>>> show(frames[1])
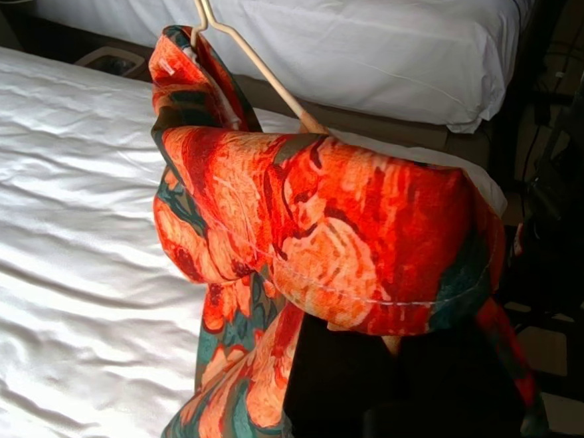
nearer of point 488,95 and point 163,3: point 488,95
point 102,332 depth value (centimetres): 52
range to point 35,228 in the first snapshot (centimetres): 64
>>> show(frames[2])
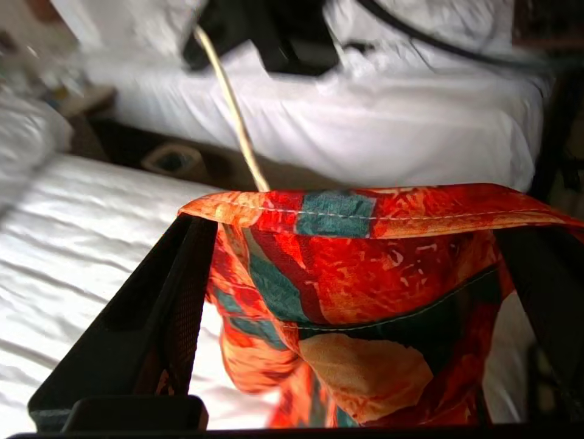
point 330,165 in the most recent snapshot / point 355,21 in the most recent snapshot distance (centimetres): 47
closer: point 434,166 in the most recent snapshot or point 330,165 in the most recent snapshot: point 434,166 in the most recent snapshot
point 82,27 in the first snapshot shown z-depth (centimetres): 159
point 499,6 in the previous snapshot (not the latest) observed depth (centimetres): 100
